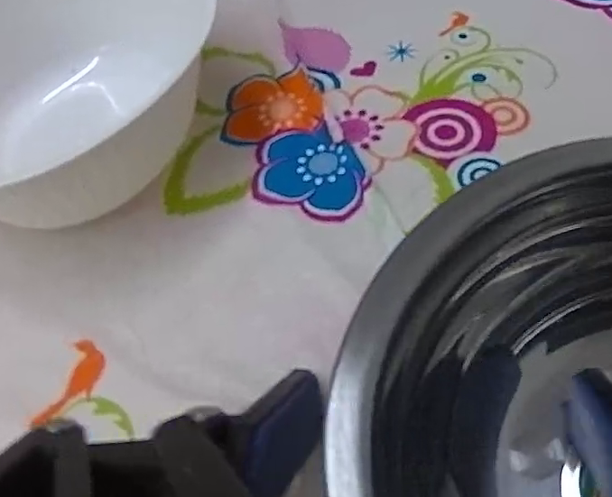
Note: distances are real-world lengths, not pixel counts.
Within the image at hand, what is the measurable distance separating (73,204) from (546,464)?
5.66 inches

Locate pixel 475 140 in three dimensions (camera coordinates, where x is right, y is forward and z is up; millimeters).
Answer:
(54, 209, 35)

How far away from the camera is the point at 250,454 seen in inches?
4.43

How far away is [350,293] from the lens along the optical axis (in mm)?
184

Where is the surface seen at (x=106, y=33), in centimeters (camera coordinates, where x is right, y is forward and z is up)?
(-7.9, 23.9, 7.8)

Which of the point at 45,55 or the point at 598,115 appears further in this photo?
the point at 45,55

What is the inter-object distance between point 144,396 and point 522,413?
0.098m

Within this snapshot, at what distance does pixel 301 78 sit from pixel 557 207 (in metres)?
0.124

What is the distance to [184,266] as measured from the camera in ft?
0.648

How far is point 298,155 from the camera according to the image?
0.706 ft

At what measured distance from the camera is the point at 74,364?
18.4cm

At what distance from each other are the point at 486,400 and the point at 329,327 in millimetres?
49

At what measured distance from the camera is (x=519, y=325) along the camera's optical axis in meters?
0.148

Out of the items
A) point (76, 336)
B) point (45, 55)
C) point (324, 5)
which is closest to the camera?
point (76, 336)

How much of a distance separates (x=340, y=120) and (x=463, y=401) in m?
0.111

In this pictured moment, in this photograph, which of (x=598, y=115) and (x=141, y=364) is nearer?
(x=141, y=364)

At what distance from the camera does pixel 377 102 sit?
22.4cm

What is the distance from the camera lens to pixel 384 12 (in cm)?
25.4

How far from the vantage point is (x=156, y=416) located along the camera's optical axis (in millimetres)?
172

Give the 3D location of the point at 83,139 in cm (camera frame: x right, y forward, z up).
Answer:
(-8.2, 23.4, 3.8)

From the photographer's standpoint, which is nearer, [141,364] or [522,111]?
[141,364]

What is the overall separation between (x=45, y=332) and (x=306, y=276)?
0.268 ft

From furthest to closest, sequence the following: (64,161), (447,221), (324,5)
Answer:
(324,5), (64,161), (447,221)
